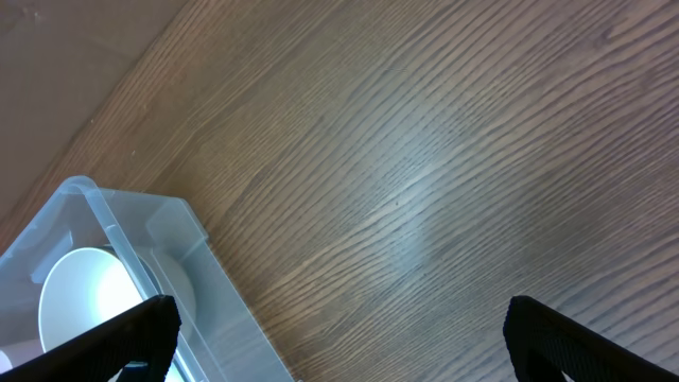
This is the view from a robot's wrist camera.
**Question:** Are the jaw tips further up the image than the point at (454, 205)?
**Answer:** no

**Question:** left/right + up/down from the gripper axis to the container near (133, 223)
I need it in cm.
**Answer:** 21.2 left and 10.7 down

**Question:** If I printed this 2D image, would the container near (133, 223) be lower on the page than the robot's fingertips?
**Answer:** no

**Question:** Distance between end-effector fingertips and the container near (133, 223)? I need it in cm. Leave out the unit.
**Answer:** 33.3

